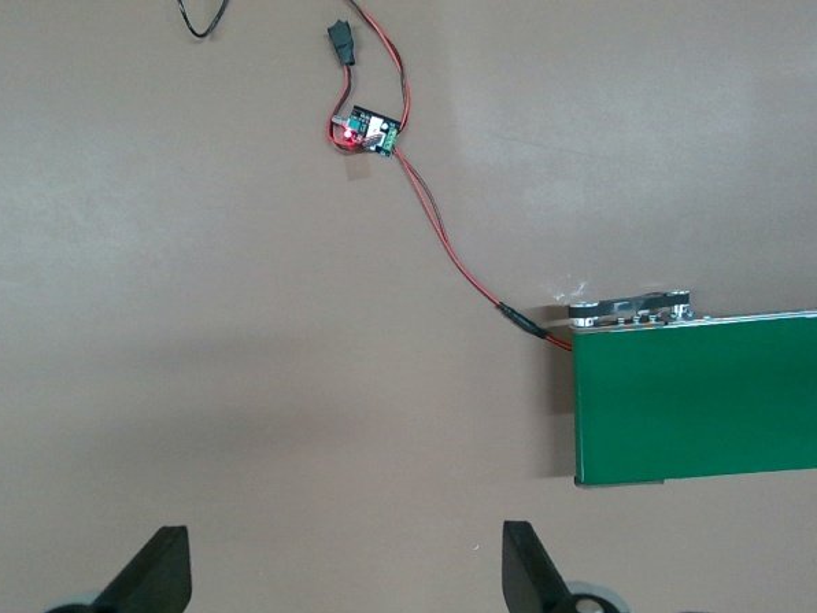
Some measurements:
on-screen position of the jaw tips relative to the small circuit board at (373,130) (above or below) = below
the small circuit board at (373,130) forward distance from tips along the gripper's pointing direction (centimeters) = 37.2
